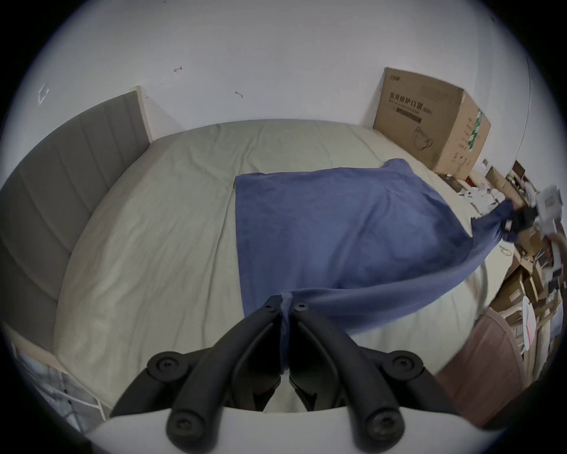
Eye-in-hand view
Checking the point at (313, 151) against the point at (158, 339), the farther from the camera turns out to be the point at (313, 151).
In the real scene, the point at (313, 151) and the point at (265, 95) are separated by 566 millimeters, point to point.
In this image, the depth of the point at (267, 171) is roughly 436 millimeters.
